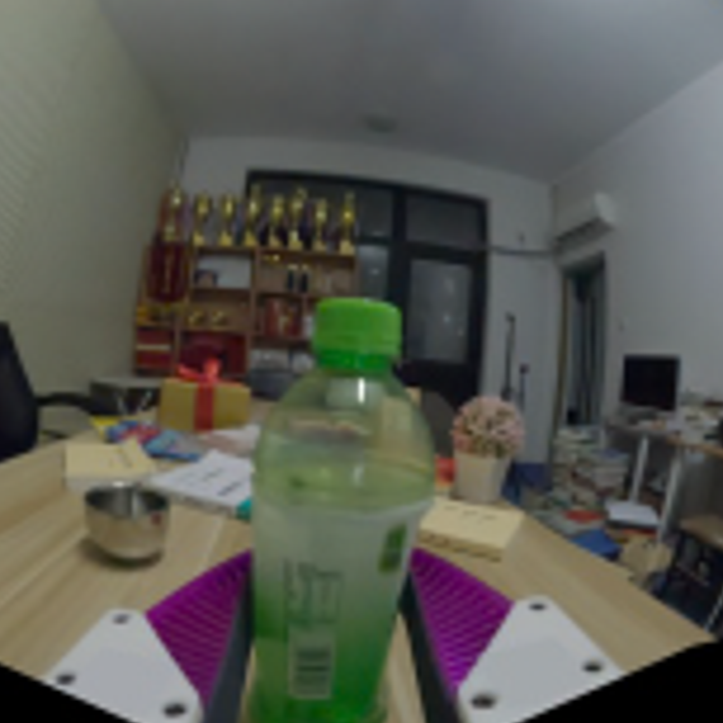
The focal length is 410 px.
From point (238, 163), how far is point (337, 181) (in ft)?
3.130

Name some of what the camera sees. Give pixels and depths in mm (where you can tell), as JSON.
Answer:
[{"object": "clear green plastic bottle", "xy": [337, 526]}, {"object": "small metal cup", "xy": [120, 517], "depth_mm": 264}, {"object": "yellow gift box", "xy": [215, 399], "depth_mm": 835}, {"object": "monitor", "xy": [654, 385], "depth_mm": 2161}]

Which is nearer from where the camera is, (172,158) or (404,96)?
(404,96)

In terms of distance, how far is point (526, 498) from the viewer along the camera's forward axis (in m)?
2.440

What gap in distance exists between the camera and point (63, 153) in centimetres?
159.2

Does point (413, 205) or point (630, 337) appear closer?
point (630, 337)

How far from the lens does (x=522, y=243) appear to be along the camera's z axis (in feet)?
12.484

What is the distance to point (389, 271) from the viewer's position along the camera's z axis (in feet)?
11.997

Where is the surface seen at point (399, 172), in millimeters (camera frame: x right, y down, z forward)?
(385, -1806, 3645)

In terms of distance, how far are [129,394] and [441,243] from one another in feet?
9.650

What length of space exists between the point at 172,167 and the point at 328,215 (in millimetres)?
1535

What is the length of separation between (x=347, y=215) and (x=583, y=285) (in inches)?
91.48

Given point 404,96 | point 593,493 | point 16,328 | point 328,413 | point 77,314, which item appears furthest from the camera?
point 404,96

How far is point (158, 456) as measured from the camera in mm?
605

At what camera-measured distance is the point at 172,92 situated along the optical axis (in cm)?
256.4

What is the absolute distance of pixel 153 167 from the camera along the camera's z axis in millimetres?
2820

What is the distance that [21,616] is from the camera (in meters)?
0.155

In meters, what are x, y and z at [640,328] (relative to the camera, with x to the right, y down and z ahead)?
(2.010, -0.273, 2.451)
